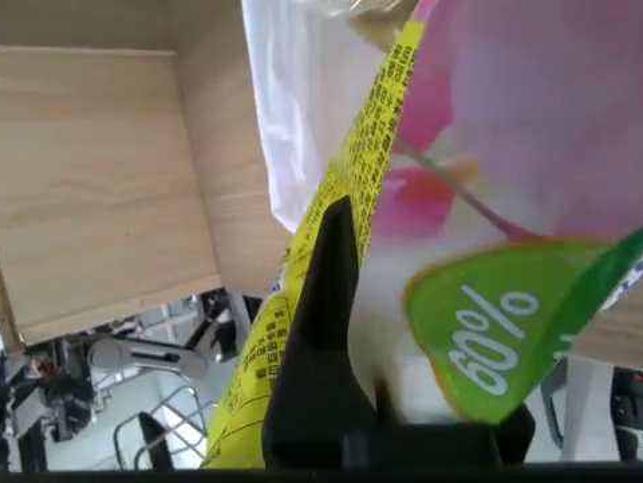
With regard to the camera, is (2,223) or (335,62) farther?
(2,223)

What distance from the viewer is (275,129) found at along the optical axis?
11.30 inches

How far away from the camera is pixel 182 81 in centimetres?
57.8

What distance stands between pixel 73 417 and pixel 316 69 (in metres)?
1.514

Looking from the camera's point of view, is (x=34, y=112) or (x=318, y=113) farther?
(x=34, y=112)

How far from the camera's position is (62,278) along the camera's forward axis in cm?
51.0

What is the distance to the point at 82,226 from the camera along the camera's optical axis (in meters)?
0.522

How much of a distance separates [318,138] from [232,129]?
236mm

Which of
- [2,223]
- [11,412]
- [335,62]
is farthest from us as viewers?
[11,412]

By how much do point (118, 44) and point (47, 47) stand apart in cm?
7.5

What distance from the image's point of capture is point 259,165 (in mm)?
475

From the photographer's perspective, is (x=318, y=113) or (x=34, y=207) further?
(x=34, y=207)

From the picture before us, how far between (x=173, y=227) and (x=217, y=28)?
0.252 m

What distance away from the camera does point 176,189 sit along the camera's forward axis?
0.587 metres

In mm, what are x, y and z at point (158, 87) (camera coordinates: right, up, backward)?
(-208, 197, -567)

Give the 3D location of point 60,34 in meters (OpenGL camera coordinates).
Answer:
(-0.287, 0.229, -0.487)

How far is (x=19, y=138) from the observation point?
1.573 ft

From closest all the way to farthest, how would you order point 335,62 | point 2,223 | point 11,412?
point 335,62
point 2,223
point 11,412

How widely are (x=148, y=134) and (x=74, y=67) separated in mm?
106

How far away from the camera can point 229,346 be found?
6.495 ft

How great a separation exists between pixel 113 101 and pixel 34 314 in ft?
0.866

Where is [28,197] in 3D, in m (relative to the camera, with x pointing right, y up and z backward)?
(-0.322, 0.048, -0.487)

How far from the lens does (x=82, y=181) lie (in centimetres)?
51.8
